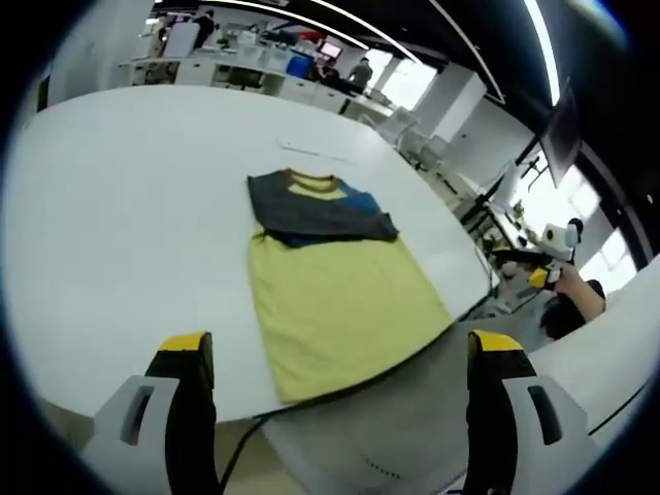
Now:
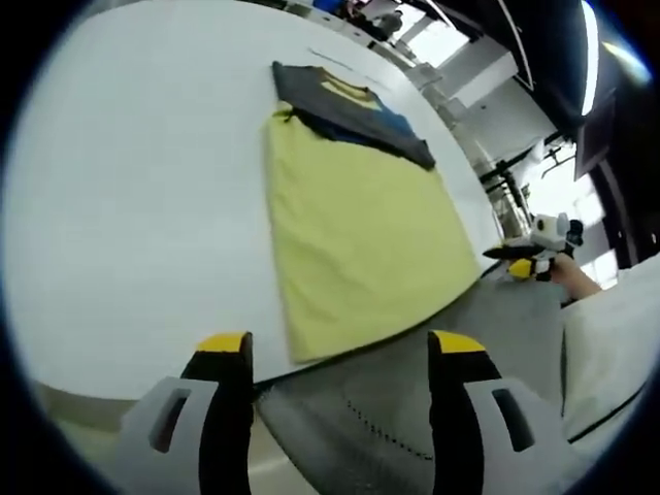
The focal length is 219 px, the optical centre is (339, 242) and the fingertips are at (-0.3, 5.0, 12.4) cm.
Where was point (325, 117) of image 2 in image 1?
[292, 229]
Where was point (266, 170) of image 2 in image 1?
[252, 285]
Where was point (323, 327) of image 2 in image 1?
[300, 384]
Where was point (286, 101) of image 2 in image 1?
[260, 223]
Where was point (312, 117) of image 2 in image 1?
[281, 233]
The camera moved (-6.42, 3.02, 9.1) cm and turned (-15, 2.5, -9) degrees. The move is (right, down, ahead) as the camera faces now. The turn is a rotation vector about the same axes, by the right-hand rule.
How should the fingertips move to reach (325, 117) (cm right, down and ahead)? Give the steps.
Same point in image 1: (292, 229)
Lens distortion: too large to triangulate
Depth by eye ≈ 24.1 cm
Right of the camera ≈ -1.7 cm
Down from the camera ≈ -15.7 cm
Offset = (right, down, depth) − fingertips = (-1.7, -15.7, 24.1) − (-0.3, 5.0, 12.4) = (-1.4, -20.7, 11.7) cm
Between the fingers? no
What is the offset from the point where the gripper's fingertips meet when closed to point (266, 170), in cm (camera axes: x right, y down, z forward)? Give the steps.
Same point in image 1: (252, 285)
Lens distortion: too large to triangulate
Depth by eye ≈ 17.4 cm
Right of the camera ≈ -6.3 cm
Down from the camera ≈ -6.2 cm
Offset = (right, down, depth) − fingertips = (-6.3, -6.2, 17.4) − (-0.3, 5.0, 12.4) = (-6.0, -11.2, 5.0) cm
Between the fingers? no
